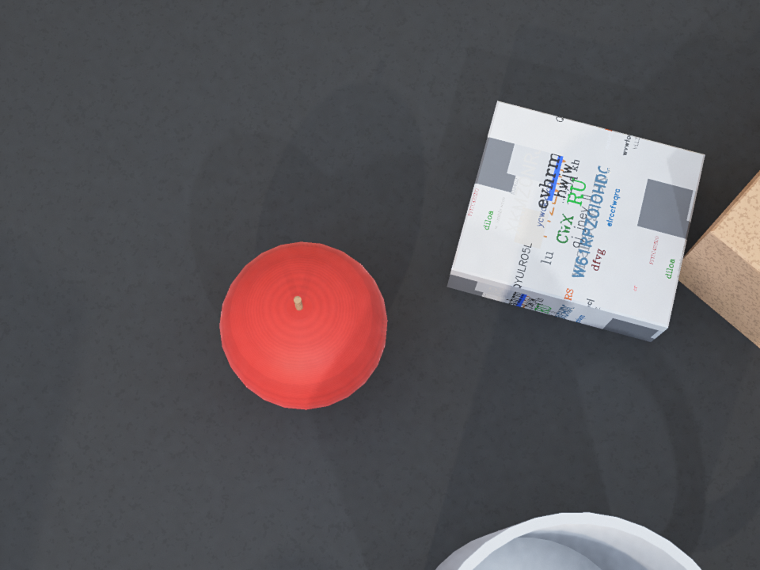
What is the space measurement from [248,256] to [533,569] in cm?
16.3

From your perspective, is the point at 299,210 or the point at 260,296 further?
the point at 299,210

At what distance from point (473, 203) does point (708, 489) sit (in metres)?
0.141

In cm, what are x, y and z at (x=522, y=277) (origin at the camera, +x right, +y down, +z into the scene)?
(5.3, -0.3, 40.5)

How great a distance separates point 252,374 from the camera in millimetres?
379

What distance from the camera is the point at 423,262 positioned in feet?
1.425

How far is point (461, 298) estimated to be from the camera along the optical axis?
0.431 meters

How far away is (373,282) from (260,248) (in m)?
0.064

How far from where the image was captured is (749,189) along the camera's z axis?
0.385 m

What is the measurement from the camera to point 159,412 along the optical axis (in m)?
0.418

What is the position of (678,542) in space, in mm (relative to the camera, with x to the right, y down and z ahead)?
(112, 97, 407)

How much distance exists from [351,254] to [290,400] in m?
0.077

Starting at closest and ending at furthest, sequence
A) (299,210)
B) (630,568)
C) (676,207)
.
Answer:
(630,568) → (676,207) → (299,210)

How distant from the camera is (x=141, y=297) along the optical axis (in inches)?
16.91

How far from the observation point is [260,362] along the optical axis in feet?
1.228

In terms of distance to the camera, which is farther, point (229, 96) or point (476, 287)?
point (229, 96)

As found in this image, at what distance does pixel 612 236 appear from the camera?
410 millimetres
